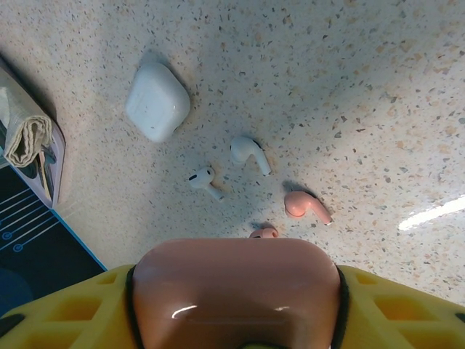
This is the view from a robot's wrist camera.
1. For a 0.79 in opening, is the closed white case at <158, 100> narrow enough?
Nope.
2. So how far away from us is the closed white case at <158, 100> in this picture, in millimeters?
191 mm.
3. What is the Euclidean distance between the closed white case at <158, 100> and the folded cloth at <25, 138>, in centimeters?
22.4 cm.
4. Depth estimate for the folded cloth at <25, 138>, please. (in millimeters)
319 mm.
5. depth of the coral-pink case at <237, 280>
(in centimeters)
6.9 cm.
